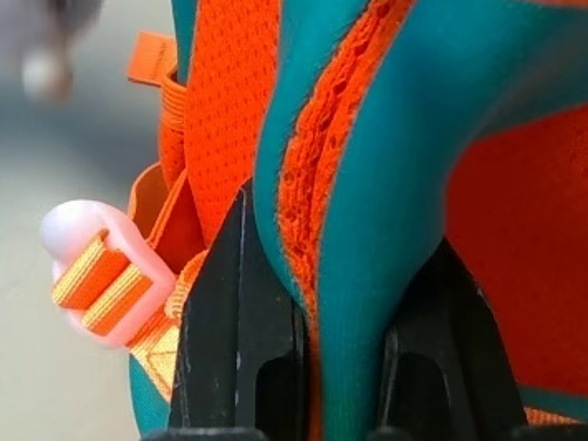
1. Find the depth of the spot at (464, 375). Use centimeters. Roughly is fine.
8
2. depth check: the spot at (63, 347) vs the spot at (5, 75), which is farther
spot at (5, 75)
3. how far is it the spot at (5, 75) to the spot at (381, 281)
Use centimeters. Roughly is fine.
30
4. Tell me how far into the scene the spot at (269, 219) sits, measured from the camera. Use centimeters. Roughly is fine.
9
